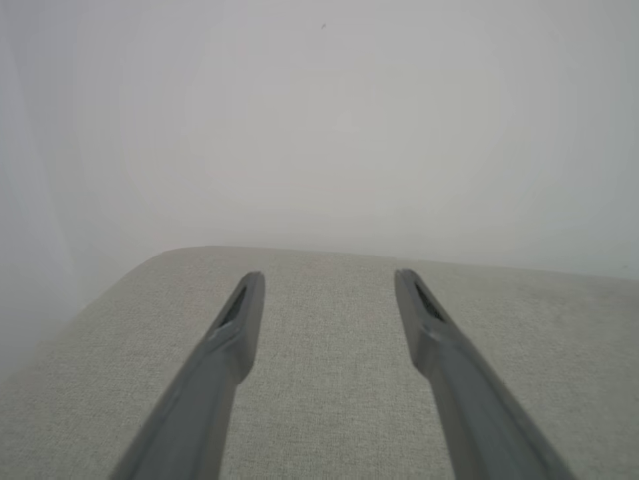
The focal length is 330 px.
Would you say the spot at (x=428, y=315) is behind the spot at (x=514, y=336), depth-wise, from the camera's view? Format: JSON
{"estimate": false}
how far away is the spot at (x=563, y=221) from the camera in this shot
Answer in cm. Format: JSON
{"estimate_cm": 63.8}
So is the spot at (x=88, y=127) further from the camera than 50cm, would you say? Format: JSON
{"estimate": true}
how far apart the spot at (x=596, y=398) and the spot at (x=88, y=127)
Answer in cm. Format: JSON
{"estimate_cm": 81.9}
farther from camera: the spot at (x=596, y=398) or the spot at (x=68, y=140)? Format: JSON
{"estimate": "spot at (x=68, y=140)"}
need distance the spot at (x=514, y=336) to the spot at (x=563, y=221)
Answer in cm. Format: JSON
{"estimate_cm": 45.9}
96cm — is the spot at (x=225, y=209) closer than that to the camera? Format: JSON
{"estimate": true}
Distance, the spot at (x=428, y=315) to the spot at (x=68, y=140) (cm)? Format: JSON
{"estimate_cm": 77.3}
